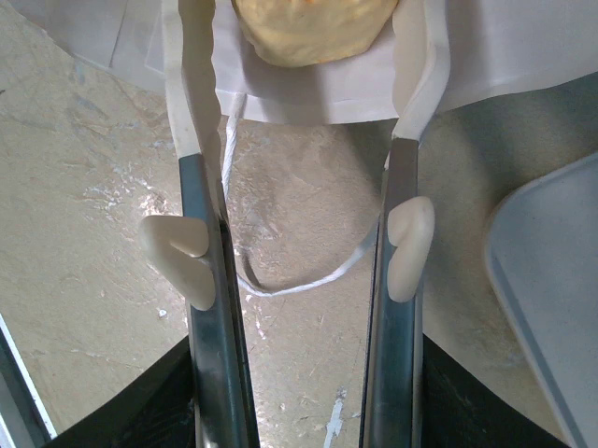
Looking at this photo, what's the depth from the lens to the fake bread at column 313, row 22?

115 mm

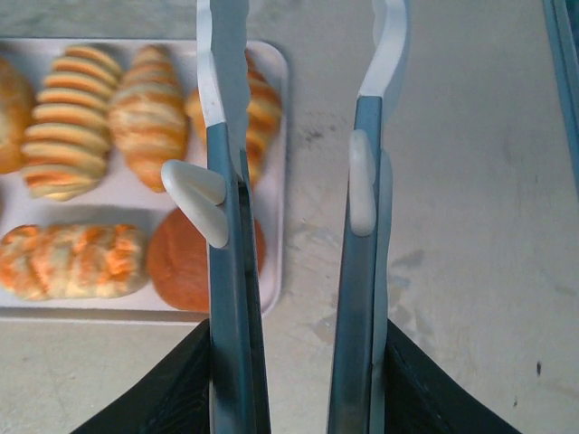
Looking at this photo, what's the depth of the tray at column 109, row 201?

319 mm

